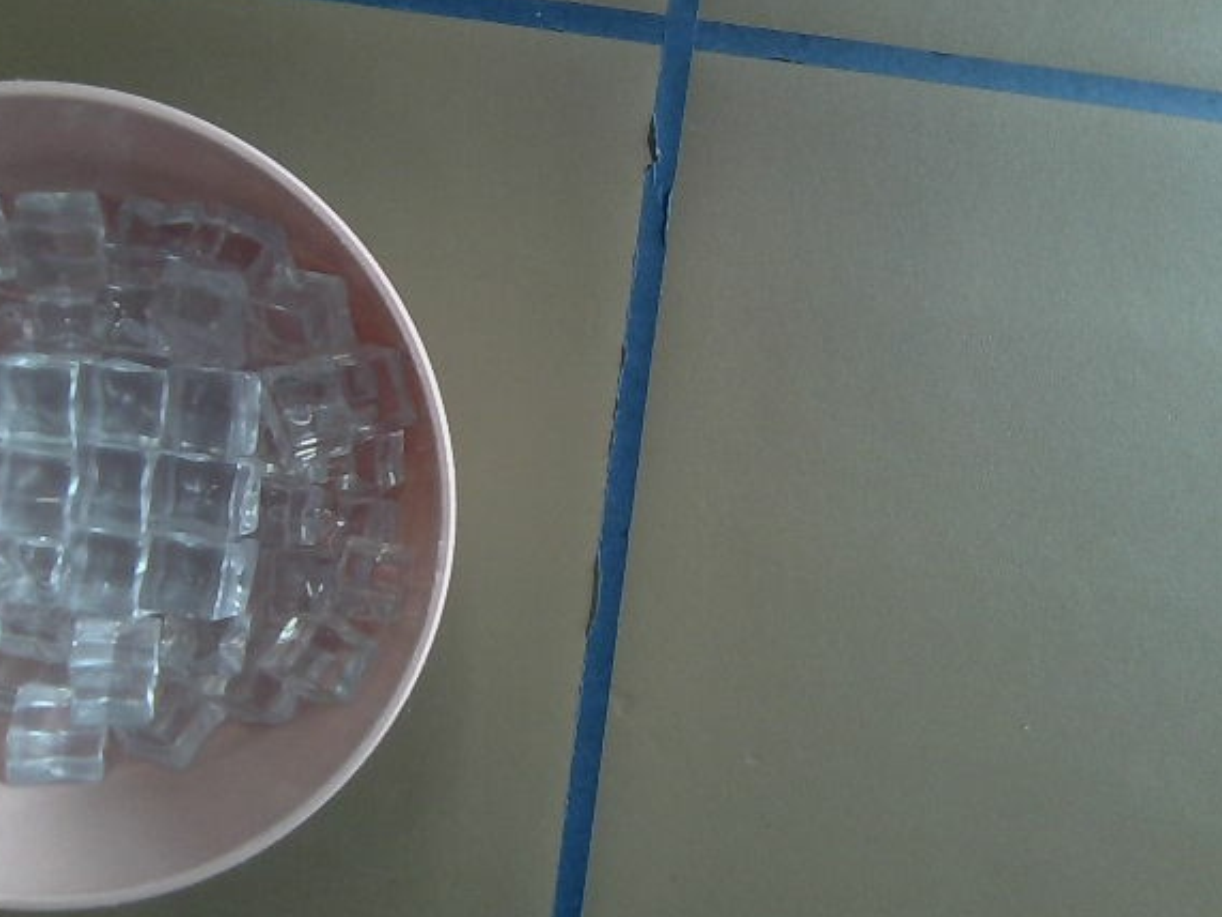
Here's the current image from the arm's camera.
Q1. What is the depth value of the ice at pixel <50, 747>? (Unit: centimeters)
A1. 28.2

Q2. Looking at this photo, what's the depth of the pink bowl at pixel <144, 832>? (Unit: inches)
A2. 10.5

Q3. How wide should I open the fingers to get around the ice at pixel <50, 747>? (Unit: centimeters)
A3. 2.6

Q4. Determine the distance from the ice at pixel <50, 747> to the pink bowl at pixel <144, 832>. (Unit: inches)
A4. 1.6

